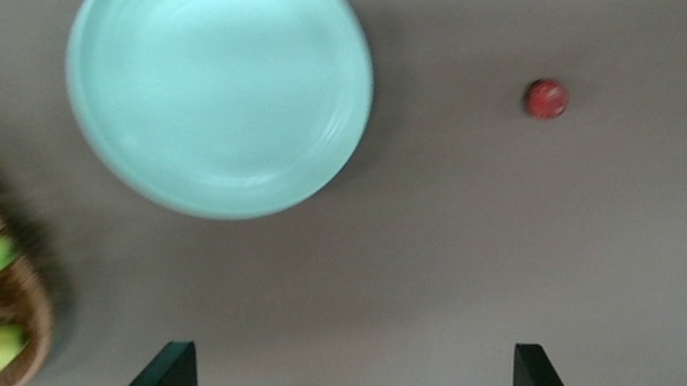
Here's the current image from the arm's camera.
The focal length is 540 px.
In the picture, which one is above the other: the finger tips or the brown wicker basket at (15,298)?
the brown wicker basket at (15,298)
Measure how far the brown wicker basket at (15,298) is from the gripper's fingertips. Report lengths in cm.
around 37.7 cm
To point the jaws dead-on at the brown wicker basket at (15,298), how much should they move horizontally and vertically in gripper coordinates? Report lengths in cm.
28.0 cm left and 7.2 cm down
